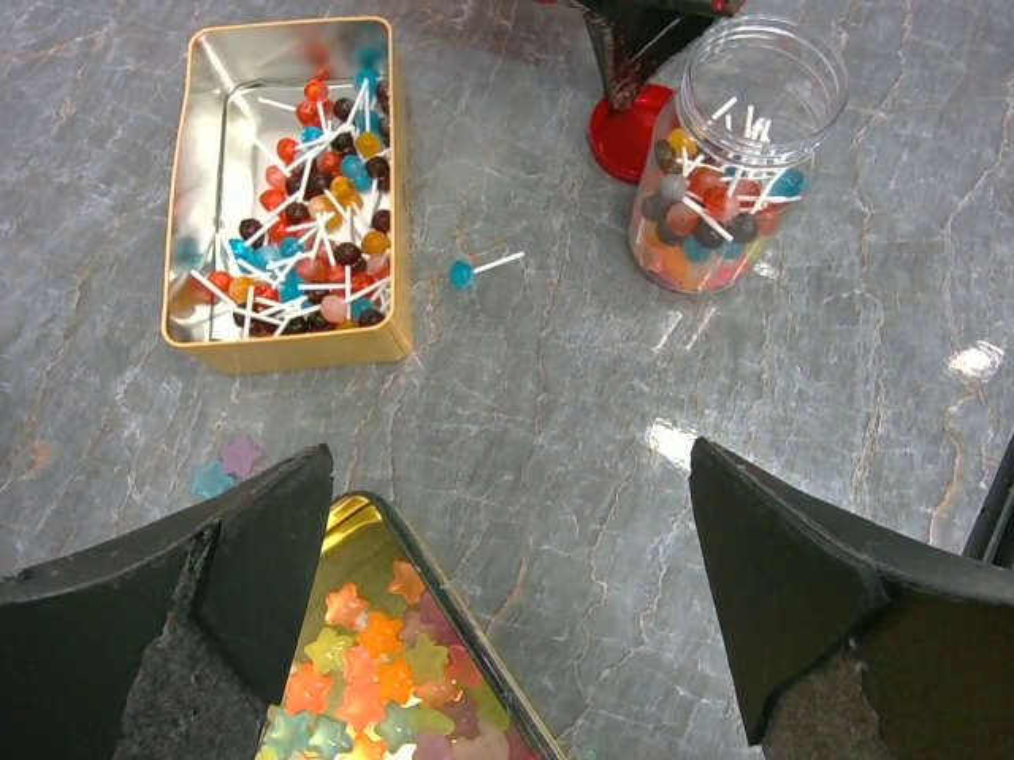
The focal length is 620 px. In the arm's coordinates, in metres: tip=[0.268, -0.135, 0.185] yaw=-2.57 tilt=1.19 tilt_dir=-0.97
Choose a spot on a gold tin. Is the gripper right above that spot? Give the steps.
Gold tin: at (238, 64)
Where the gripper would land: (538, 522)
Error right in the picture: about -0.175 m
Error up in the picture: about 0.268 m
Picture right, in the arm's axes = (cos(yaw), sin(yaw)) = (cos(-2.57), sin(-2.57)) = (-0.841, -0.541)
Picture up, in the arm's axes = (-sin(yaw), cos(yaw)) = (0.541, -0.841)
Move = error right * picture right + error up * picture up = -0.175 * (-0.841, -0.541) + 0.268 * (0.541, -0.841) = (0.292, -0.131) m
New position = tip + move = (0.268, -0.135) + (0.292, -0.131) = (0.560, -0.266) m
Length of the move = sqrt(0.292^2 + (-0.131)^2) = 0.320 m
Lined up (within 0.02 m)? 0.320 >= 0.02, so no
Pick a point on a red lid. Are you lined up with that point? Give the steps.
Red lid: at (618, 133)
Where the gripper would land: (538, 522)
Error right in the picture: about 0.052 m
Error up in the picture: about 0.229 m
Picture right, in the arm's axes = (cos(yaw), sin(yaw)) = (cos(-2.57), sin(-2.57)) = (-0.841, -0.541)
Picture up, in the arm's axes = (-sin(yaw), cos(yaw)) = (0.541, -0.841)
Move = error right * picture right + error up * picture up = 0.052 * (-0.841, -0.541) + 0.229 * (0.541, -0.841) = (0.080, -0.221) m
New position = tip + move = (0.268, -0.135) + (0.080, -0.221) = (0.348, -0.356) m
Length of the move = sqrt(0.080^2 + (-0.221)^2) = 0.235 m
Lined up (within 0.02 m)? 0.235 >= 0.02, so no
